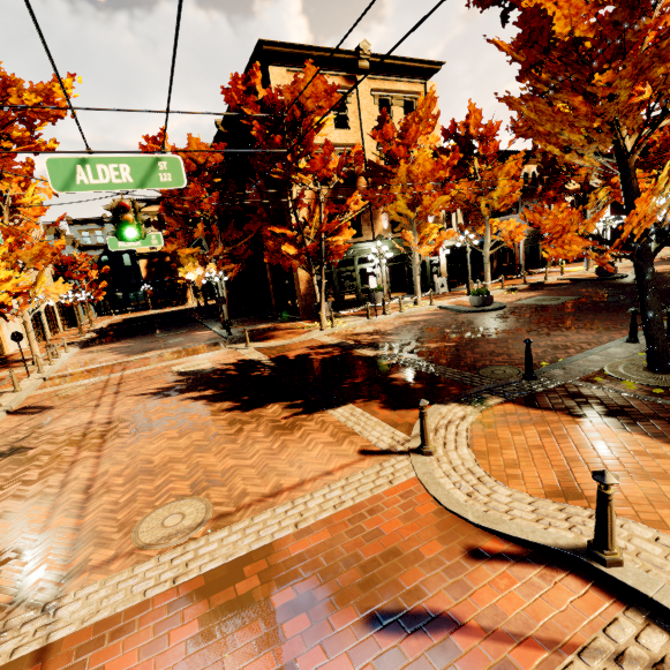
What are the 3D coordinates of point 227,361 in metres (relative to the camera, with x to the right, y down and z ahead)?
(-4.13, 1.02, 14.07)

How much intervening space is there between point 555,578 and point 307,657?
92.2 inches

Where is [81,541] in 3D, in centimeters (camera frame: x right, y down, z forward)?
(-338, 275, 482)

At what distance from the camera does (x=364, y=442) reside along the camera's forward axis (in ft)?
21.2

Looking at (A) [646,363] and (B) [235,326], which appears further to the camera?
(B) [235,326]

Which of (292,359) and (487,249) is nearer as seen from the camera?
(292,359)

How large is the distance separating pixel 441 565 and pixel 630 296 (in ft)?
55.4

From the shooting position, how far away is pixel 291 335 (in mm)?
17428

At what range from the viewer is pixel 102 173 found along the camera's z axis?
5.12m

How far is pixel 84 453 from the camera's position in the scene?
752 centimetres

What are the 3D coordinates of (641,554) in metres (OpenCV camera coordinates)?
(2.81, 2.01, 3.44)

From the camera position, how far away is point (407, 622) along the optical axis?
3.21m

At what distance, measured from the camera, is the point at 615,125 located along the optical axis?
21.2 ft

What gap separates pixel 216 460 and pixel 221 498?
125 cm

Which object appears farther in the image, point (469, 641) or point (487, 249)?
point (487, 249)

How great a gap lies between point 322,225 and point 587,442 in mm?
11978

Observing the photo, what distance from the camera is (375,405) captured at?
798 cm

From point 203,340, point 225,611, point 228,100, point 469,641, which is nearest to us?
point 469,641

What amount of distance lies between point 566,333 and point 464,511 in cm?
928

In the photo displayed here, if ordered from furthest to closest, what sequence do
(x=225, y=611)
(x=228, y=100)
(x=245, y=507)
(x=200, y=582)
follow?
1. (x=228, y=100)
2. (x=245, y=507)
3. (x=200, y=582)
4. (x=225, y=611)

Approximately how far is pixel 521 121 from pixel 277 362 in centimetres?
970

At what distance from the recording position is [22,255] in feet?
54.3

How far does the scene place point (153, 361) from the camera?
52.4 ft
